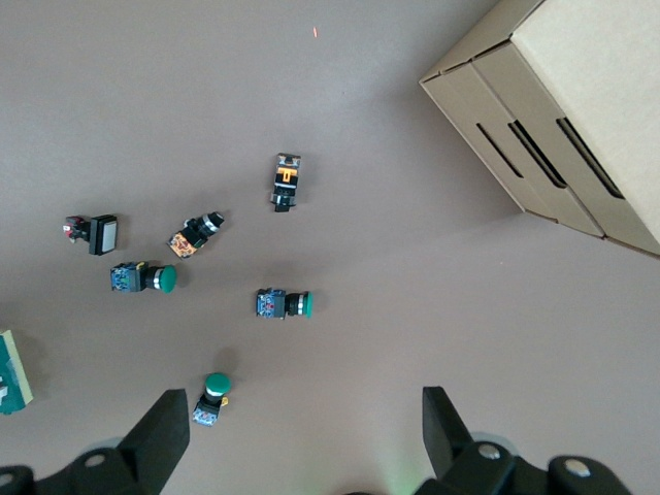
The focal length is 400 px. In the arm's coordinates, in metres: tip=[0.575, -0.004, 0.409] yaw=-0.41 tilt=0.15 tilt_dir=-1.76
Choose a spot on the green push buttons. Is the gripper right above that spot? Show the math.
Green push buttons: at (285, 303)
Spot straight below the gripper: (311, 215)
Error right in the image ≈ -0.041 m
Error up in the image ≈ -0.122 m
Image right, in the arm's axes = (cos(yaw), sin(yaw)) = (cos(-0.41), sin(-0.41)) = (0.917, -0.399)
Image up, in the arm's axes = (-sin(yaw), cos(yaw)) = (0.399, 0.917)
Move = error right · image right + error up · image up = -0.041 · (0.917, -0.399) + (-0.122) · (0.399, 0.917) = (-0.086, -0.096) m
Target = tip + move = (0.575, -0.004) + (-0.086, -0.096) = (0.489, -0.100) m
Distance to move = √((-0.086)² + (-0.096)²) = 0.129 m
Lined up (within 0.02 m)? 0.129 ≥ 0.02, so no
